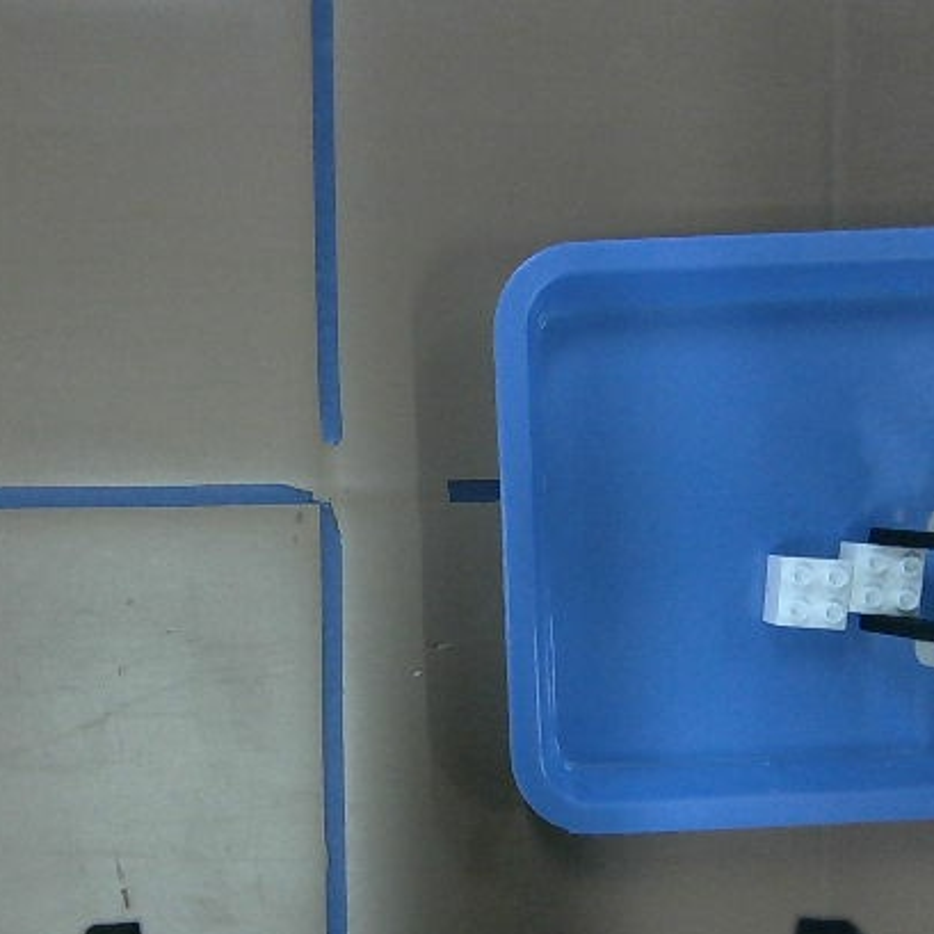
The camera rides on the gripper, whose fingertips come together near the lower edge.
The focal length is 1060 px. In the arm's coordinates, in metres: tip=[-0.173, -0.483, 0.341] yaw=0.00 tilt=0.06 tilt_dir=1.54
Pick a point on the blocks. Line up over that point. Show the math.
Blocks: at (814, 592)
Where the gripper would land: (417, 635)
Offset right in the picture ≈ 0.184 m
Offset up in the picture ≈ 0.020 m
Picture right, in the arm's axes = (cos(yaw), sin(yaw)) = (cos(0.00), sin(0.00)) = (1.000, 0.000)
Picture up, in the arm's axes = (-sin(yaw), cos(yaw)) = (0.000, 1.000)
Move = offset right × picture right + offset up × picture up = 0.184 × (1.000, 0.000) + 0.020 × (0.000, 1.000) = (0.184, 0.020) m
New position = tip + move = (-0.173, -0.483) + (0.184, 0.020) = (0.011, -0.463) m
Length of the move = √(0.184² + 0.020²) = 0.185 m
Already lined up (within 0.02 m)? 0.185 ≥ 0.02, so no
